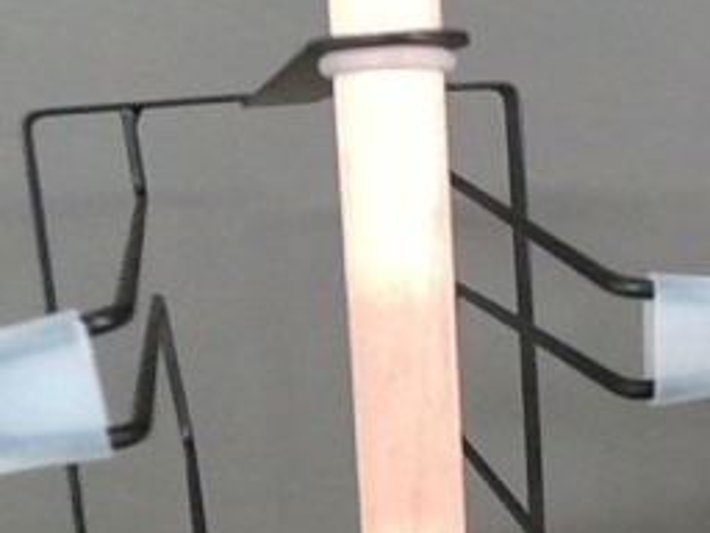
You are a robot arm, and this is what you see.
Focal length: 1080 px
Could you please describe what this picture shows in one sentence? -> A pale, brightly lit vertical strip stands in front of a dark wire frame, with light blue pieces at the left and right edges and a plain grey background.
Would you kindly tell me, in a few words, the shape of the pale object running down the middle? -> A long, straight, flat strip
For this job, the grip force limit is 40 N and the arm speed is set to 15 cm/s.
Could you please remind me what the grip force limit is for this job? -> The grip force limit for this job is 40 N.
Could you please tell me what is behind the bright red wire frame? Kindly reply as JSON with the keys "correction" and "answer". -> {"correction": "The wire frame is dark, close to black, not bright red.", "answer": "A plain grey surface is behind it."}
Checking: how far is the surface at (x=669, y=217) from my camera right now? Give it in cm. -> 49.6cm.
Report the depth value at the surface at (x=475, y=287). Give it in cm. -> 50.1cm.
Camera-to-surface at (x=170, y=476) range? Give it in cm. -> 51.2cm.
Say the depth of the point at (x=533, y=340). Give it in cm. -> 50.3cm.
